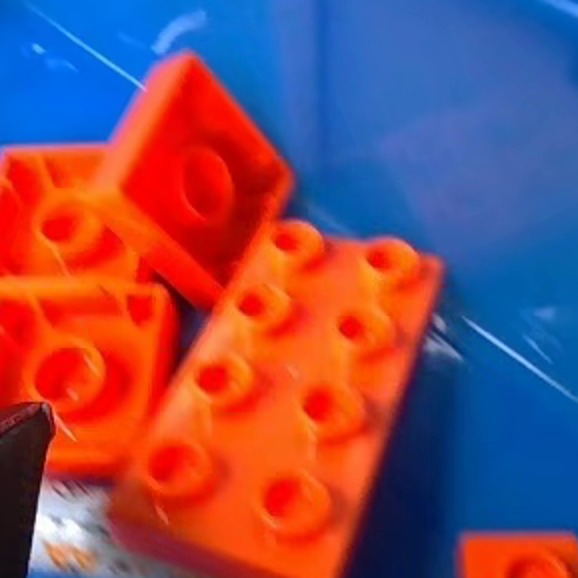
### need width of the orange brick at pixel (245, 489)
3.0cm.

